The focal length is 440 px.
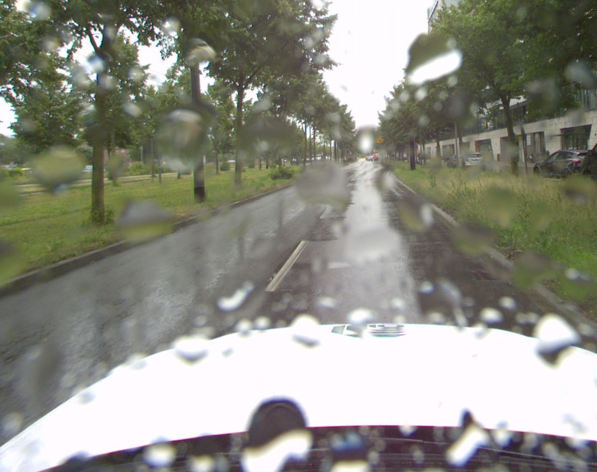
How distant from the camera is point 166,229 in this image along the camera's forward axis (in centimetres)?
978

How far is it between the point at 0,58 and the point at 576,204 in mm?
23216

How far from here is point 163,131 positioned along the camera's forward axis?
2467 inches

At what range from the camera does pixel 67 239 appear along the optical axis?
8622mm

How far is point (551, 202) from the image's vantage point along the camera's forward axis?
9.11 metres

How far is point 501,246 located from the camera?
668cm

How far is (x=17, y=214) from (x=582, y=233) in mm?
15222

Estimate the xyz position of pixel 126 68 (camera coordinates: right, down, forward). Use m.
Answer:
(-11.09, -10.87, 29.55)

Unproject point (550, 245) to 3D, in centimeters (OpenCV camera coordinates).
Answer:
(323, 14, 539)

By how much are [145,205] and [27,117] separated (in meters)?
32.9

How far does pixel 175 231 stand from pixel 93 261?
8.24ft

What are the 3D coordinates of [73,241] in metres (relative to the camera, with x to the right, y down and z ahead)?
(-3.70, 0.01, 8.22)

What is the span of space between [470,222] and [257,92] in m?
22.4

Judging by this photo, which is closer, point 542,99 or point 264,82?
point 542,99

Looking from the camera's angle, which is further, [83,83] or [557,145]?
[557,145]

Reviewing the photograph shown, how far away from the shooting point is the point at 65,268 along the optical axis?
678 cm

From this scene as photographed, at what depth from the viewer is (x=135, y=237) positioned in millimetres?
8678

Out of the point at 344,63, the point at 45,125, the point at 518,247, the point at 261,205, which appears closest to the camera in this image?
the point at 518,247

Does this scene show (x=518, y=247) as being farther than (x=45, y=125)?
No

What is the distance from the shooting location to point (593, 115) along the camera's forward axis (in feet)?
110

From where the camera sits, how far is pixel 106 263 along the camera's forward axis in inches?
297

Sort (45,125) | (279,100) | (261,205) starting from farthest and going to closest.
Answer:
(45,125)
(279,100)
(261,205)

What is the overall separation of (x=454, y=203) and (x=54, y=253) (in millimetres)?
8337
